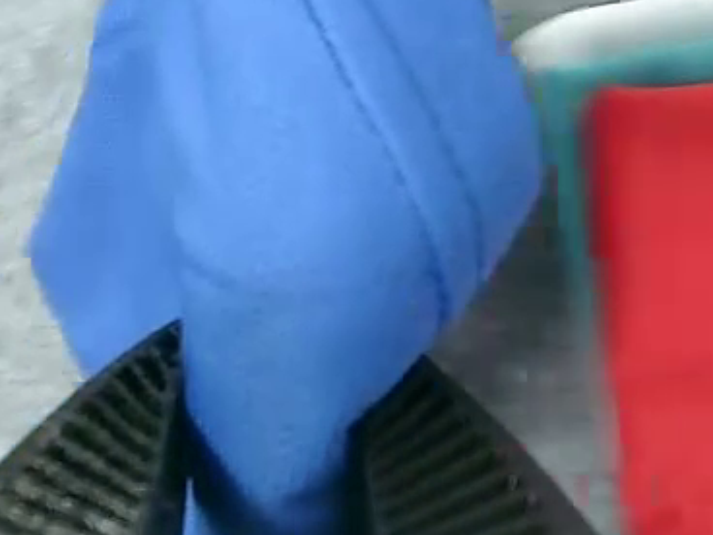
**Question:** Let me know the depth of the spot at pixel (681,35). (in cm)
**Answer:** It's roughly 20.8 cm from the lens.

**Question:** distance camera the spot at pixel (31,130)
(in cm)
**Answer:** Its depth is about 26.1 cm.

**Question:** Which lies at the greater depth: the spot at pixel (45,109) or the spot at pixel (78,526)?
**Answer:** The spot at pixel (45,109).

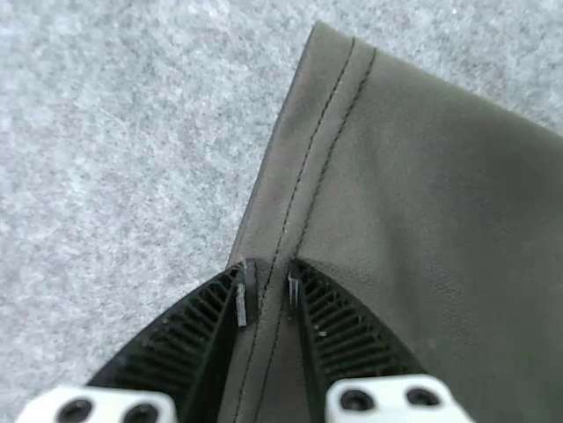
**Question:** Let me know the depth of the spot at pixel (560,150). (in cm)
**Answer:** It's roughly 11.7 cm from the lens.

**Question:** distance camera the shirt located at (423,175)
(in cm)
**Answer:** Its depth is about 12.0 cm.

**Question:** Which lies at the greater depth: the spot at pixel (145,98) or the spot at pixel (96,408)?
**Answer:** The spot at pixel (145,98).

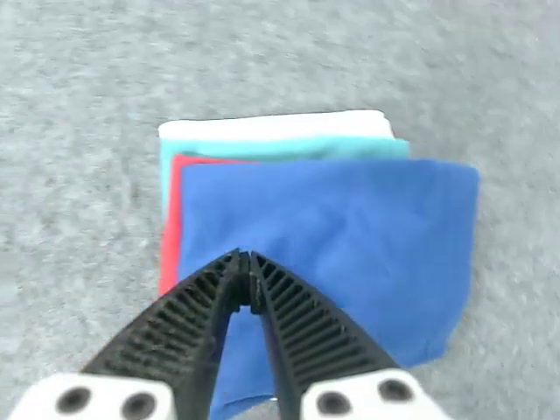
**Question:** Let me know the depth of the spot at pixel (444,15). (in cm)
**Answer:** It's roughly 33.1 cm from the lens.

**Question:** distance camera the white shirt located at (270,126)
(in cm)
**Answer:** Its depth is about 29.5 cm.

